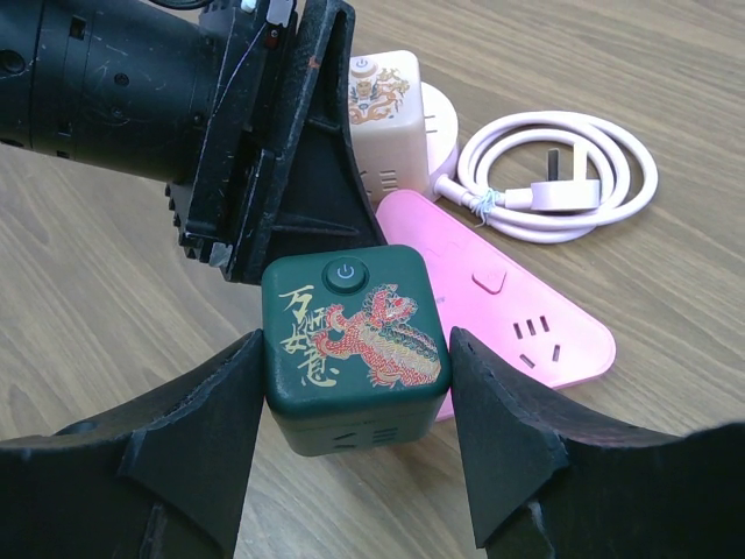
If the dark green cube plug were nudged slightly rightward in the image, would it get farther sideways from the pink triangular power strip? no
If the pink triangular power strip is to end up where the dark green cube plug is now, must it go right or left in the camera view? left
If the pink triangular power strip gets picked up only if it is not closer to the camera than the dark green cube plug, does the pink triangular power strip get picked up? yes
